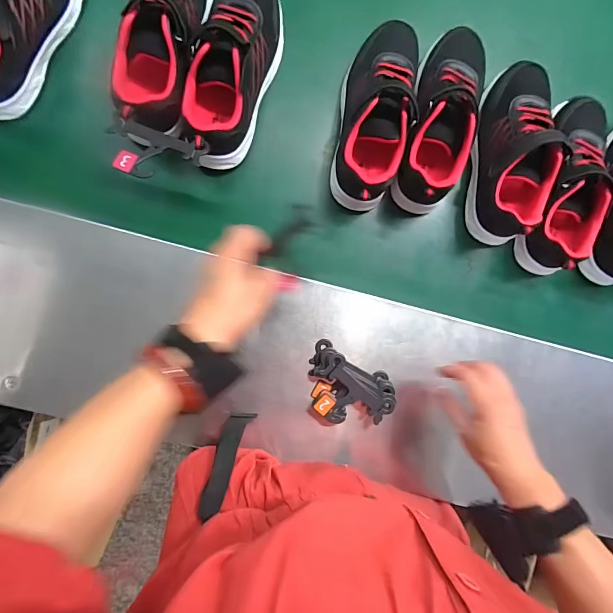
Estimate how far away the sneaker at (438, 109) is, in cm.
46.0
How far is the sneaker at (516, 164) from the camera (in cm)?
46.6
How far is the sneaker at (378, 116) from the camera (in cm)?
45.8
